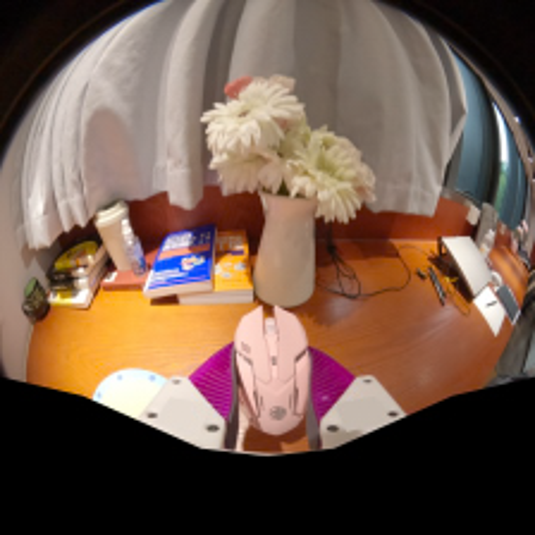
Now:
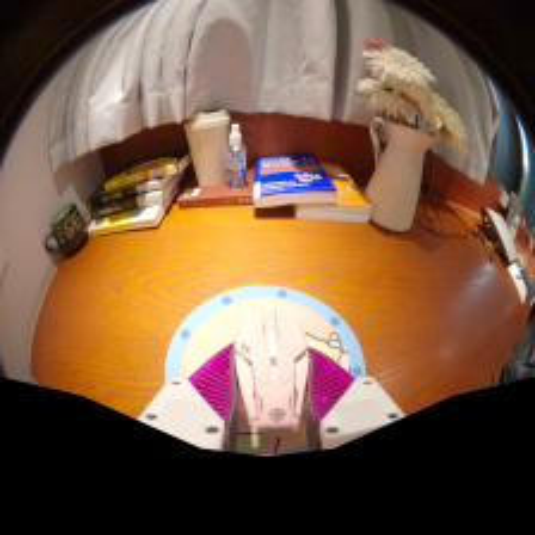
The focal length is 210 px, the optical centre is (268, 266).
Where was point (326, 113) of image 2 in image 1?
[187, 201]
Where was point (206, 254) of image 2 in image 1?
[112, 338]
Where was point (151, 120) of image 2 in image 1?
[66, 225]
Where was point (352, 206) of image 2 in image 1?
[231, 290]
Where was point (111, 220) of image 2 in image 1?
[61, 296]
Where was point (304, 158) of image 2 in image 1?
[203, 234]
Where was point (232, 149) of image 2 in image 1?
[127, 243]
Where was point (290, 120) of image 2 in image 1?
hidden
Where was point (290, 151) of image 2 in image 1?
[194, 225]
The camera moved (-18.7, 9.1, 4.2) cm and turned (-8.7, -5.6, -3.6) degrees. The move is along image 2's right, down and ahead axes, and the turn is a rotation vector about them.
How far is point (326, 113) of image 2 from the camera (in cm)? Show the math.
Match in image 1: (187, 201)
Lens distortion: too large to triangulate
Depth ≈ 26.2 cm
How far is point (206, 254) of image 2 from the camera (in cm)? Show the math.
Match in image 1: (112, 338)
Lens distortion: too large to triangulate
Depth ≈ 31.0 cm
